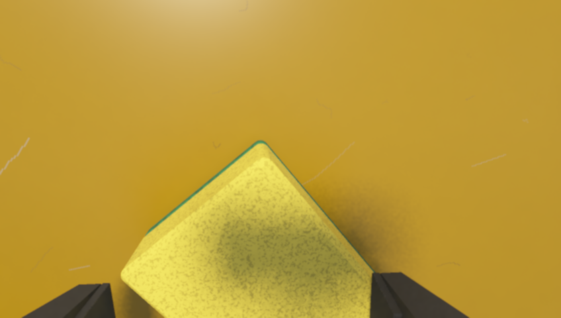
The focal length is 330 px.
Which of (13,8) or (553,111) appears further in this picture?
(553,111)

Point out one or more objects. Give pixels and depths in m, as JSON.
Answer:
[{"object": "sponge", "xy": [250, 251], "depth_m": 0.100}]

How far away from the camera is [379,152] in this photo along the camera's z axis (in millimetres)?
129

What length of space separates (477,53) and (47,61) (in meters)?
0.151

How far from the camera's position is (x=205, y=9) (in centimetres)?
11.1

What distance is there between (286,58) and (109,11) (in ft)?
0.197

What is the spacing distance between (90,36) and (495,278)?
0.619 ft

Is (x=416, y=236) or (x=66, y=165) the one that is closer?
(x=66, y=165)

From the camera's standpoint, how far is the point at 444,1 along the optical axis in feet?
0.386

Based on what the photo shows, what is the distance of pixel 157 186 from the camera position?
12.3cm

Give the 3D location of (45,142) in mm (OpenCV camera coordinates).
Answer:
(-82, -6, 116)

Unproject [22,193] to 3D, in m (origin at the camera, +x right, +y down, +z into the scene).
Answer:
(-0.093, 0.012, 0.119)

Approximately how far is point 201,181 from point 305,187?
0.131 feet

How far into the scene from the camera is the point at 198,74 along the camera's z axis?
11.5 centimetres

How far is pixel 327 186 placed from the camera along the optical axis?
0.130 metres

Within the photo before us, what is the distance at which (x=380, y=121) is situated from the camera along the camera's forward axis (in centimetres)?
12.6

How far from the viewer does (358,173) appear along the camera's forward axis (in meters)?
0.130
